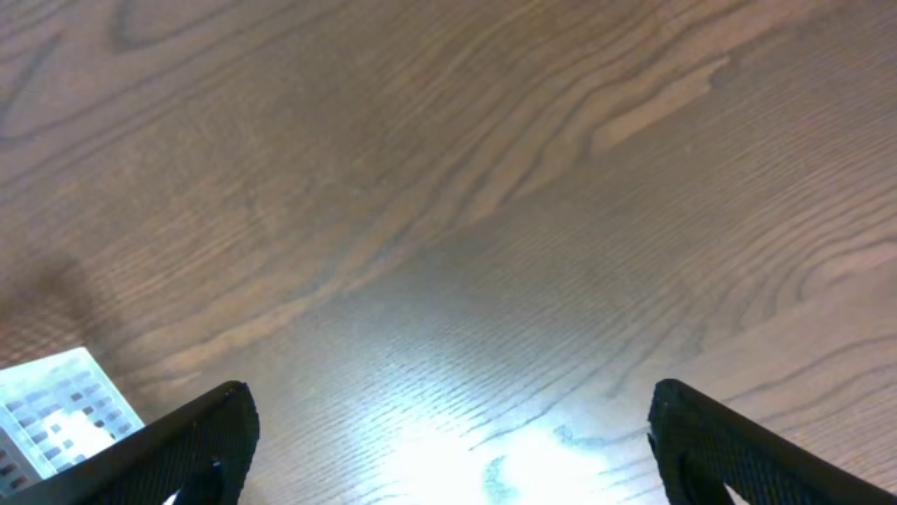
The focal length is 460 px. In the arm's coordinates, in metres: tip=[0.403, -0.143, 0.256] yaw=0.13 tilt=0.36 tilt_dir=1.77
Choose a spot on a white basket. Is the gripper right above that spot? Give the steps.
White basket: at (66, 413)
Where the gripper would land: (454, 271)
Error right in the image ≈ -0.282 m
Error up in the image ≈ -0.102 m
Image right, in the arm's axes = (cos(yaw), sin(yaw)) = (cos(0.13), sin(0.13)) = (0.992, 0.130)
Image up, in the arm's axes = (-sin(yaw), cos(yaw)) = (-0.130, 0.992)
Move = error right · image right + error up · image up = -0.282 · (0.992, 0.130) + (-0.102) · (-0.130, 0.992) = (-0.266, -0.138) m
Goal = tip + move = (0.403, -0.143) + (-0.266, -0.138) = (0.137, -0.281) m
Length of the move = √((-0.266)² + (-0.138)²) = 0.300 m
Lined up (within 0.02 m)? 0.300 ≥ 0.02, so no
